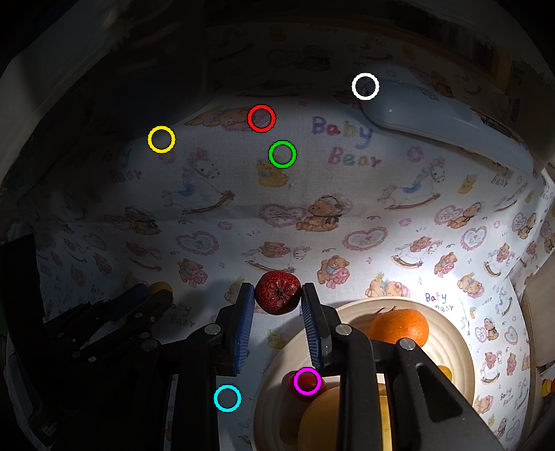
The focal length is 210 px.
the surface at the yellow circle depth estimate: 0.095 m.
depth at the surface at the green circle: 0.098 m.
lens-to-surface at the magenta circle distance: 0.123 m.
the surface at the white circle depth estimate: 0.088 m.
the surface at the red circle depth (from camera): 0.091 m.
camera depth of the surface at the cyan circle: 0.134 m.
